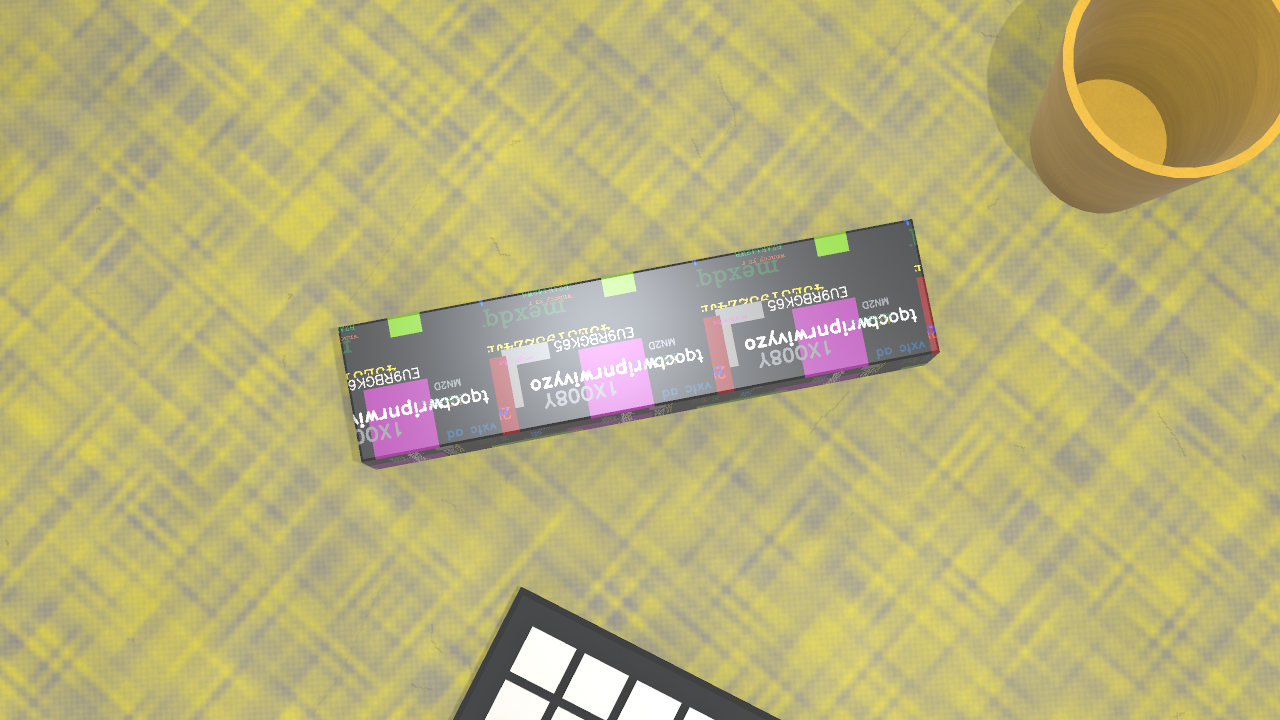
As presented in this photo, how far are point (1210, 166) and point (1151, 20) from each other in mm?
78

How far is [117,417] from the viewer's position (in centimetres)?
72.5

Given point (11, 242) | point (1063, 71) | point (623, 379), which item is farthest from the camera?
point (11, 242)

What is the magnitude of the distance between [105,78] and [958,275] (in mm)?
297

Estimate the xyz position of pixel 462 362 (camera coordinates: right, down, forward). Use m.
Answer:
(-0.056, 0.001, 0.687)

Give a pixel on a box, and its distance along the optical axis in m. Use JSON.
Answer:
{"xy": [638, 345], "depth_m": 0.688}

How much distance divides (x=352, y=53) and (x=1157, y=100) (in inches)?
10.74

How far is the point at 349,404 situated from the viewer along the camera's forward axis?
2.379 ft

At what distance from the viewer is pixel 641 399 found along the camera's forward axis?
686 millimetres

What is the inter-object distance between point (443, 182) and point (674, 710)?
0.634 feet

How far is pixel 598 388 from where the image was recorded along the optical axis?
686mm

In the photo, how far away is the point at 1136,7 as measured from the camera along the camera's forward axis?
2.190ft

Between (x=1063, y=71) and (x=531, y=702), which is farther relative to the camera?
(x=531, y=702)

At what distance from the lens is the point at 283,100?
737 millimetres

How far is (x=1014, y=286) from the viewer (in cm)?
72.9

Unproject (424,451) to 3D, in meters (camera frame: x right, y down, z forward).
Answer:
(-0.069, 0.029, 0.689)

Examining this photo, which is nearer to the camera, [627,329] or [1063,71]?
[1063,71]

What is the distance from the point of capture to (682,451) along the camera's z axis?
723 mm
